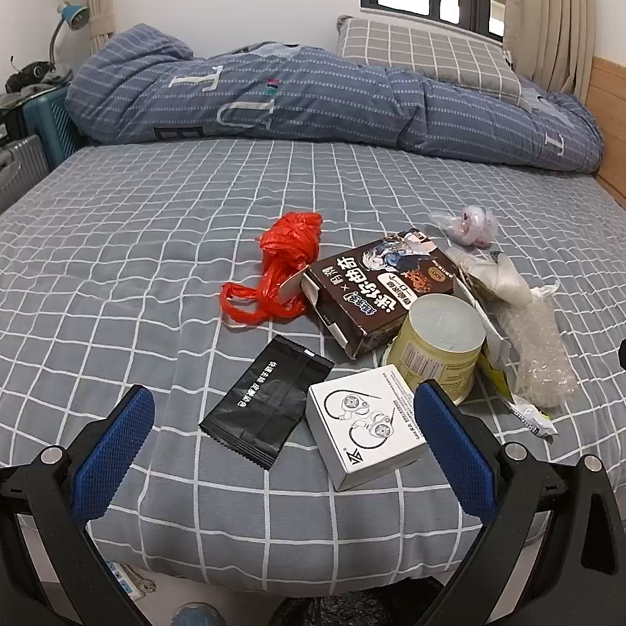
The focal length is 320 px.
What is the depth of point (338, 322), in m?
0.274
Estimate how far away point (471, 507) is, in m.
0.061
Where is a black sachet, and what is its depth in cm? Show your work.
Location: (267, 402)
Edges: (239, 378), (302, 420)
Size in the image = √((302 − 239)² + (420 − 378)²) = 76 px
Actual size ≈ 6.0 cm
Distance from the camera = focal length × actual size / size in the image = 320 × 6.0 / 76 = 25.3 cm
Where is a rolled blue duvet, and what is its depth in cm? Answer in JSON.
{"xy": [286, 97], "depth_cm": 68.3}
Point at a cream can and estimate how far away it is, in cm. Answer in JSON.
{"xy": [442, 344], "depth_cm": 20.4}
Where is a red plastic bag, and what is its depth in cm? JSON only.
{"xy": [280, 266], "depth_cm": 30.9}
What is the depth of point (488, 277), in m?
0.281
